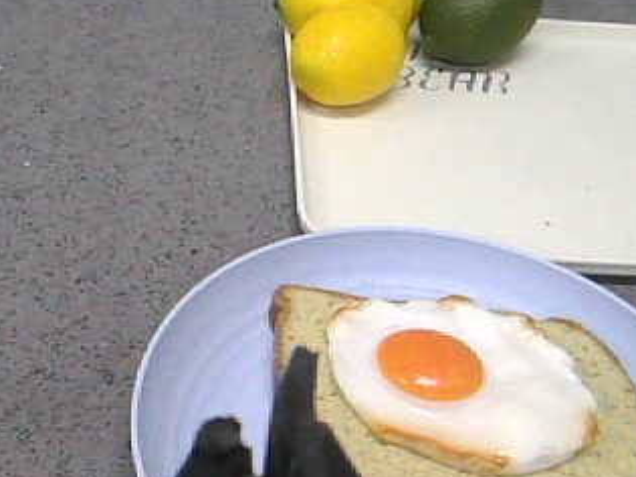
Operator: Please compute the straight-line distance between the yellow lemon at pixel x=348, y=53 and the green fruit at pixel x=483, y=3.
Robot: Looks like 0.104 meters.
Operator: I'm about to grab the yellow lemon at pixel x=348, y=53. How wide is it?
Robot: 0.065 meters, roughly.
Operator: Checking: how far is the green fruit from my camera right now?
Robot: The camera is 0.594 meters from the green fruit.
